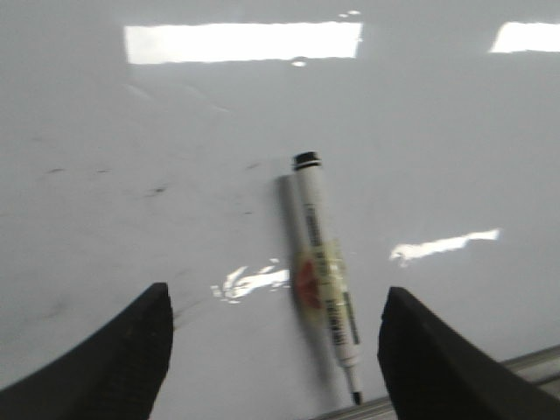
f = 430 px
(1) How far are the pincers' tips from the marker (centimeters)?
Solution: 11.9
